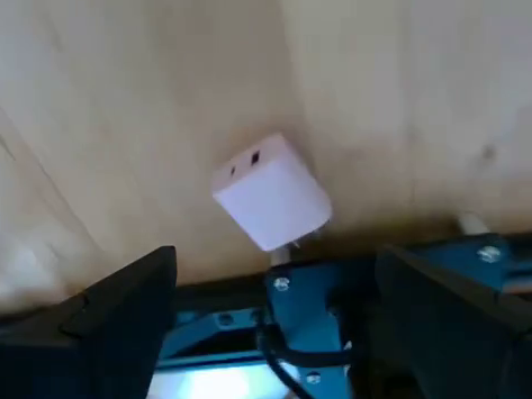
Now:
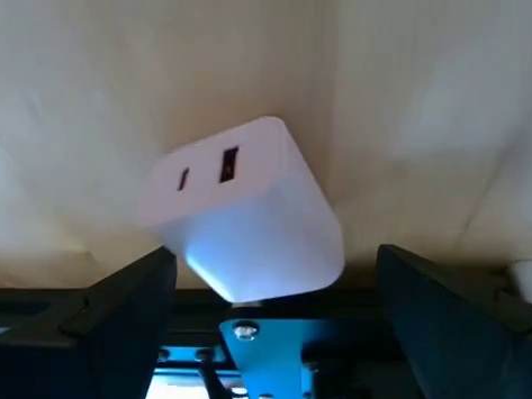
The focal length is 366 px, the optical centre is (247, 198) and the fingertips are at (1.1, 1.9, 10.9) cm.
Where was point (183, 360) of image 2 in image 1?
[240, 323]
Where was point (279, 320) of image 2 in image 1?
[304, 268]
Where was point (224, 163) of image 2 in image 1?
[253, 158]
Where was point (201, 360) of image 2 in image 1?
[255, 320]
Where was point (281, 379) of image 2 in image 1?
[316, 332]
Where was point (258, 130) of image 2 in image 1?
[269, 141]
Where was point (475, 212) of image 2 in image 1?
[413, 178]
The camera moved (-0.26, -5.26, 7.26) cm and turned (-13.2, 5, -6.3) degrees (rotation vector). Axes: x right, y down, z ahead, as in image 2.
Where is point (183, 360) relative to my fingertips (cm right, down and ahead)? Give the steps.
In image 1: (240, 323)
Lens distortion: small
With the camera's turn undone = (240, 323) rotated by (13.2, -5, 6.3) degrees = (200, 232)
Shift in y = 232 − 360 = -128 px
Pixels from centre = 232 − 198 = 34 px
Depth = (focal length × move down − pixels from centre × move ahead) / shift = (366 × (-5.26) − 34 × 7.26) / (-128) = (-1925.16 − 246.84) / (-128) = -2172 / (-128) = 17.0 cm
Right of the camera = (x − centre x) × depth / focal length = (183 − 247) × 17.0 / 366 = -3.0 cm
Down from the camera = (y − centre y) × depth / focal length = (360 − 198) × 17.0 / 366 = 7.5 cm
From the fingertips = (right, down, depth) − fingertips = (-3.0, 7.5, 17.0) − (1.1, 1.9, 10.9) = (-4.1, 5.6, 6.1) cm
Would closing now pinch that exact spot? no
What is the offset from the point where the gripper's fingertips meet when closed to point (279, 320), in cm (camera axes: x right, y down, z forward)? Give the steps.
In image 1: (304, 268)
Lens distortion: small
With the camera's turn undone = (304, 268) rotated by (13.2, -5, 6.3) degrees = (268, 187)
Shift in y = 187 − 320 = -133 px
Pixels from centre = 187 − 198 = -11 px
Depth = (focal length × move down − pixels from centre × move ahead) / shift = (366 × (-5.26) − (-11) × 7.26) / (-133) = (-1925.16 − (-79.86)) / (-133) = -1845.3 / (-133) = 13.9 cm
Right of the camera = (x − centre x) × depth / focal length = (279 − 247) × 13.9 / 366 = 1.2 cm
Down from the camera = (y − centre y) × depth / focal length = (320 − 198) × 13.9 / 366 = 4.6 cm
From the fingertips = (right, down, depth) − fingertips = (1.2, 4.6, 13.9) − (1.1, 1.9, 10.9) = (0.1, 2.7, 3.0) cm
Would closing now pinch that exact spot? no
